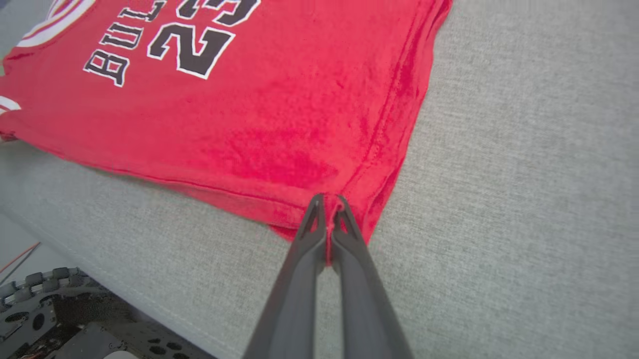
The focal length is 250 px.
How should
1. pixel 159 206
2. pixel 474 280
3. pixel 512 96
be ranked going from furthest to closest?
pixel 159 206, pixel 512 96, pixel 474 280

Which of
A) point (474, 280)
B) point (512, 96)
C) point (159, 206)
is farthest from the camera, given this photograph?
point (159, 206)

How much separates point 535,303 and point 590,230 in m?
0.045

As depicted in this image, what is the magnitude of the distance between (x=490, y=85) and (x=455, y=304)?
4.91 inches

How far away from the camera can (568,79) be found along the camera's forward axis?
0.445 feet

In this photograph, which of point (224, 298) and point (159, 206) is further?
point (159, 206)

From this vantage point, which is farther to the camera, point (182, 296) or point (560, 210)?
point (182, 296)

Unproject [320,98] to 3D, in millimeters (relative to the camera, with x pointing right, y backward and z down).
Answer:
(2, -155, -51)

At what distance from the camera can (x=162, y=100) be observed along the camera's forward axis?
0.181m

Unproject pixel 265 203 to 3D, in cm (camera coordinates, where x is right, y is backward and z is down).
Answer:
(-3.0, -14.1, 1.4)

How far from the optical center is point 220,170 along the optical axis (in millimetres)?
154

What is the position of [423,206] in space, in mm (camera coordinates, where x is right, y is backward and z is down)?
(56, -129, 14)

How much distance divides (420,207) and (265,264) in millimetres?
91

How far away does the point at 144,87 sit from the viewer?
19.1 centimetres

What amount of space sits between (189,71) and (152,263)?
141 millimetres

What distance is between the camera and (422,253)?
12.4 centimetres

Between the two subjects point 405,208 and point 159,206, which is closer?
point 405,208

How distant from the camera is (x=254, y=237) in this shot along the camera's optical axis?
14.5 cm

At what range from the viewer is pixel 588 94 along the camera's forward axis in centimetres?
13.1

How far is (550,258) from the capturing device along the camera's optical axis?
11.2 centimetres

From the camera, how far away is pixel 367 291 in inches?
2.47

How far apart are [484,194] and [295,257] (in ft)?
0.354

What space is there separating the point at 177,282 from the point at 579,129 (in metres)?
0.249
